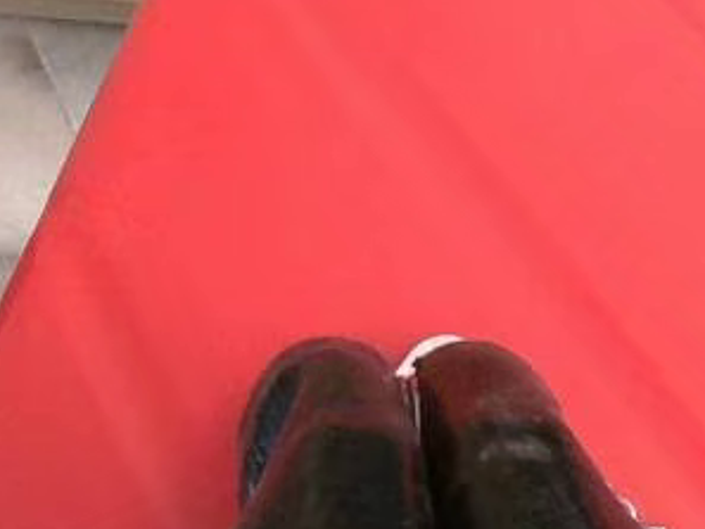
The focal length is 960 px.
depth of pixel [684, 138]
It's roughly 123 millimeters from the lens.
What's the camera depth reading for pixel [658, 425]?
The camera is 105 millimeters from pixel [658, 425].
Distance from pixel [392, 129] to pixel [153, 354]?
Around 43 millimeters.
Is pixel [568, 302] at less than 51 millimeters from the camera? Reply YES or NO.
NO
